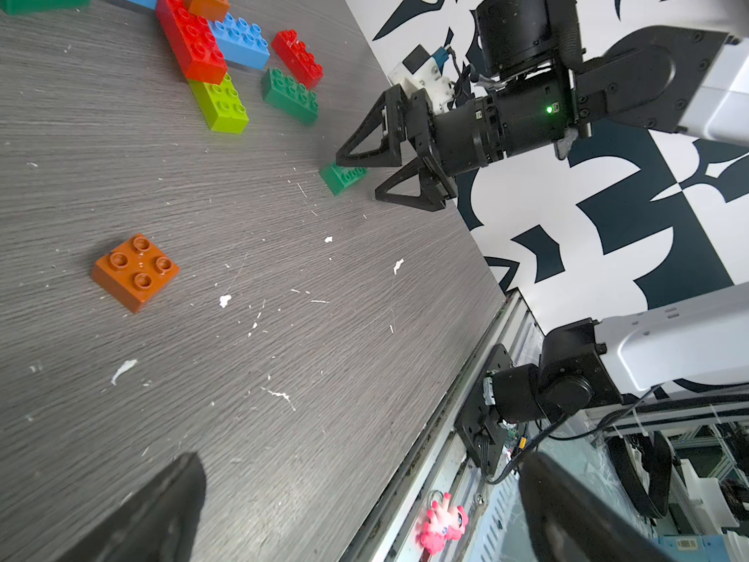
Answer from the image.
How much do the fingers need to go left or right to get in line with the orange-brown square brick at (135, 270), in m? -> Should be 0.131 m left.
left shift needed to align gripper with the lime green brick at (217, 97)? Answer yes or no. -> Yes.
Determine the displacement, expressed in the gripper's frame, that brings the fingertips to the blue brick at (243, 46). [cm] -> Go 10.9 cm left, 13.6 cm up and 32.2 cm forward.
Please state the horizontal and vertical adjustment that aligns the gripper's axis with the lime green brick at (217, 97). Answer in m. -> Go 0.124 m left and 0.094 m up.
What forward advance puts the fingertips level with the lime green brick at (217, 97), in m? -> Close to 0.273 m.
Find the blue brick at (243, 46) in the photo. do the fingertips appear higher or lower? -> The fingertips are lower in the photo.
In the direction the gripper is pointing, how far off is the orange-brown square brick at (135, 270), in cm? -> Close to 11.7 cm.
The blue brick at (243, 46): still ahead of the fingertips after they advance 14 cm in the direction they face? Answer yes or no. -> Yes.
